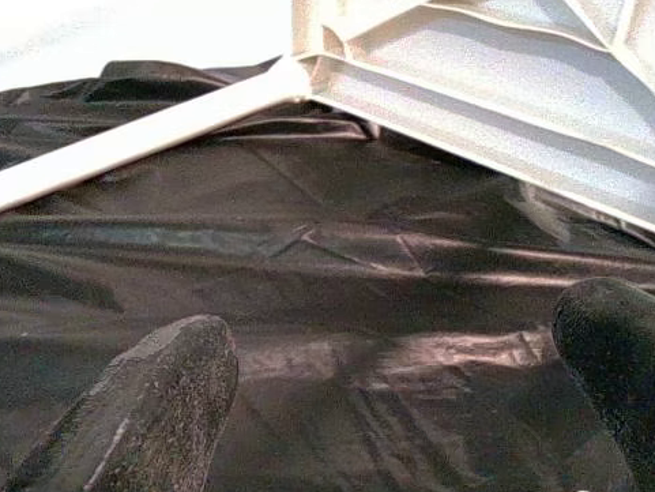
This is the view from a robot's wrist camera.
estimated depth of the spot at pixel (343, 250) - 14in
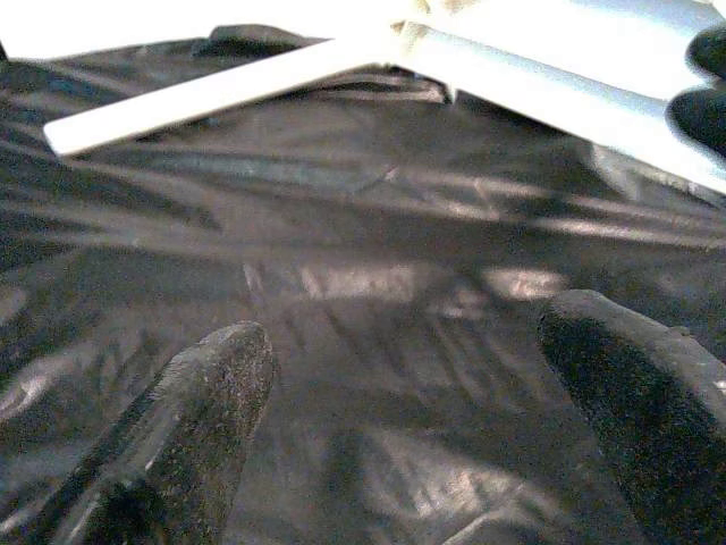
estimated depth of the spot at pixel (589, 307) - 3in
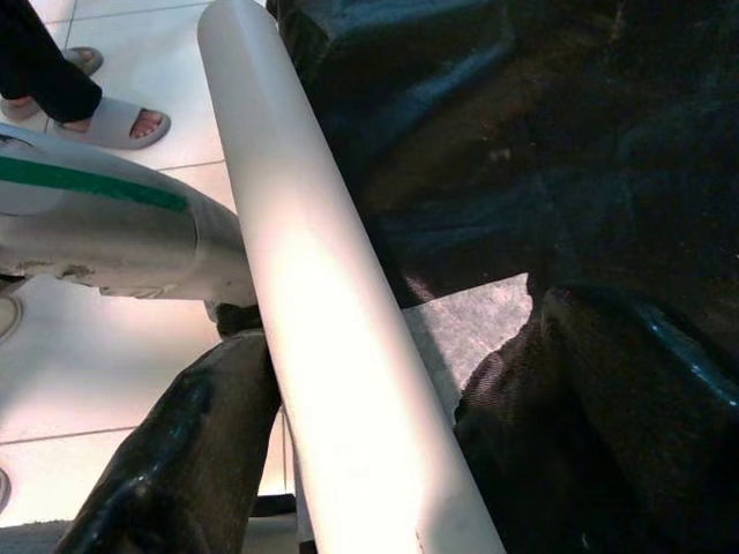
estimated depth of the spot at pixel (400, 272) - 5in
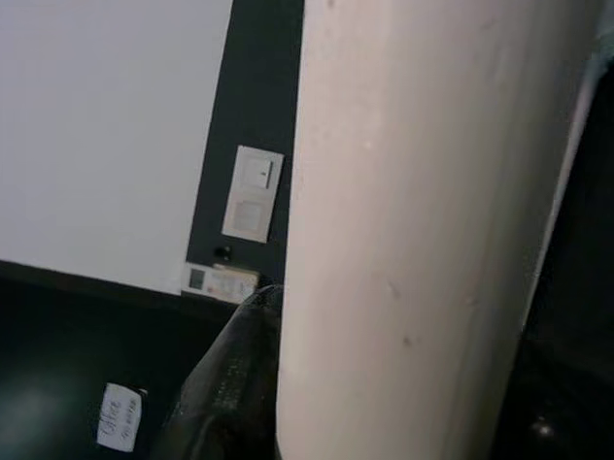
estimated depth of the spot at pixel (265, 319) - 3in
